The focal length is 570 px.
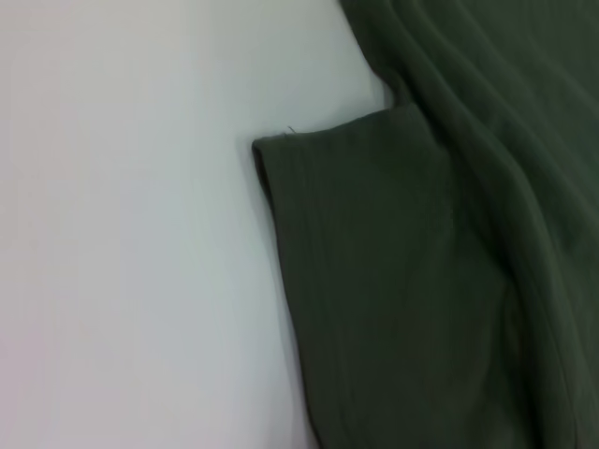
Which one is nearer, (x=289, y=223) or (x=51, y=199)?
(x=51, y=199)

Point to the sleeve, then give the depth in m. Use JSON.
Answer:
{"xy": [374, 282], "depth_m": 0.223}

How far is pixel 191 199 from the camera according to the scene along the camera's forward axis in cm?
19.7

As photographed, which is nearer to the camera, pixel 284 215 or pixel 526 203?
pixel 284 215

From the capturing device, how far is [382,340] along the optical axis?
21.7 centimetres

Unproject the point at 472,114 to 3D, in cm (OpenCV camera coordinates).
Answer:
(8.2, -5.2, 26.2)

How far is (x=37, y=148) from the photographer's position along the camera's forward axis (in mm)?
176

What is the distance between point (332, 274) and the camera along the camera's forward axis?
215 mm

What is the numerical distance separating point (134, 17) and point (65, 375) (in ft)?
0.410

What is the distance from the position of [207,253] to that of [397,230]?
3.29 inches

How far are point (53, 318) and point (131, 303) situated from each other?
22 mm

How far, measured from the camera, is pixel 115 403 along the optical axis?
0.168m

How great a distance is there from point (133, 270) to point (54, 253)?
23 mm

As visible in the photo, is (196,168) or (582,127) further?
(582,127)

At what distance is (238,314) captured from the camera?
0.194 metres

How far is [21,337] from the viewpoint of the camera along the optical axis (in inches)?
6.30

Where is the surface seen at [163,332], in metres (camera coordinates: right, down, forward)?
(-0.041, 0.033, 0.180)

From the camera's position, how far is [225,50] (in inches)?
8.68
